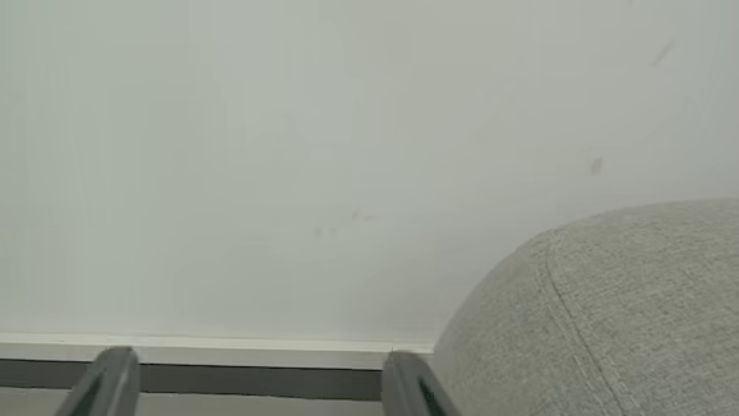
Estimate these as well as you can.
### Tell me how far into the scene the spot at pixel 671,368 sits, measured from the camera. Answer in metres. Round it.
Close to 0.20 metres.

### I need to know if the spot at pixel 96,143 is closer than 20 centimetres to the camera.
no

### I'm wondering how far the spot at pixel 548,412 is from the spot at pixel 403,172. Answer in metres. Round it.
Roughly 0.33 metres in a straight line.

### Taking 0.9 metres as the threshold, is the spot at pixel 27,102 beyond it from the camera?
no

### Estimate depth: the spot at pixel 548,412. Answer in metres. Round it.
The camera is 0.21 metres from the spot at pixel 548,412.

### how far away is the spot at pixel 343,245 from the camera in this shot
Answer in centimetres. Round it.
The depth is 56 centimetres.

